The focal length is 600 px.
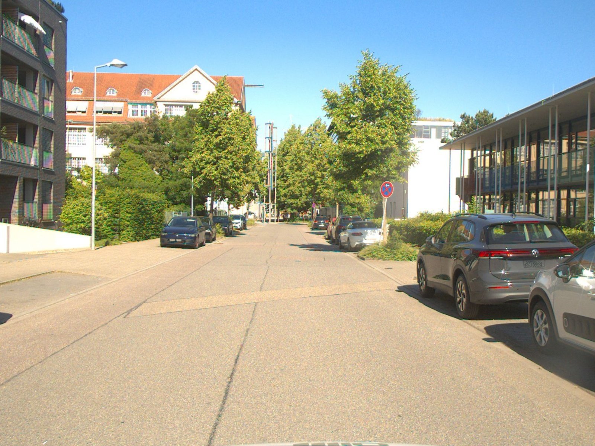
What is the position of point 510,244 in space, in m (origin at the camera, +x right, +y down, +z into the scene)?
(3.22, 0.31, 9.02)

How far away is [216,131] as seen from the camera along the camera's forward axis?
41.5 meters

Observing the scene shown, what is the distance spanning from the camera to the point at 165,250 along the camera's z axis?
2649 centimetres

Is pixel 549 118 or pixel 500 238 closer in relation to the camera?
pixel 500 238

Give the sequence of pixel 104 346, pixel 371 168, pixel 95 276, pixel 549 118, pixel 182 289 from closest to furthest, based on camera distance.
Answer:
pixel 104 346, pixel 182 289, pixel 95 276, pixel 371 168, pixel 549 118

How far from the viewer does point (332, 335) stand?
8083 mm

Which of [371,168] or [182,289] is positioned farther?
[371,168]

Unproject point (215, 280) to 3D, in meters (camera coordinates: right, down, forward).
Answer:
(-2.05, 1.36, 15.09)

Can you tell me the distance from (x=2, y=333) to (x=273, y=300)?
476 centimetres

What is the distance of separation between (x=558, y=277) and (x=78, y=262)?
15.7 metres

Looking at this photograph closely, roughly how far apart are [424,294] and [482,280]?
11.2 feet

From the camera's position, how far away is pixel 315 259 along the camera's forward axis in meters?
22.7

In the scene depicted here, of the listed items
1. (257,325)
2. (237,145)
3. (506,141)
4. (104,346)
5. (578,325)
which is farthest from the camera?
(506,141)

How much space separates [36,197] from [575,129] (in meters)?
32.6

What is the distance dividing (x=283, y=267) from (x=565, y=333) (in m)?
12.7

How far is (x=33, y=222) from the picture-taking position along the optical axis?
29086mm

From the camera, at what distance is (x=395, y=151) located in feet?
79.6

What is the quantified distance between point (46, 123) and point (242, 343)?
105 feet

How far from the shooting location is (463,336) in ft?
26.8

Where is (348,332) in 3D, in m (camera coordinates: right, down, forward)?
(0.71, 1.45, 8.30)

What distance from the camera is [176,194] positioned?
54.1 metres

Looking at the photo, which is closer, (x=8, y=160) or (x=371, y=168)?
(x=371, y=168)

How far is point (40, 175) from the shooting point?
3469 centimetres
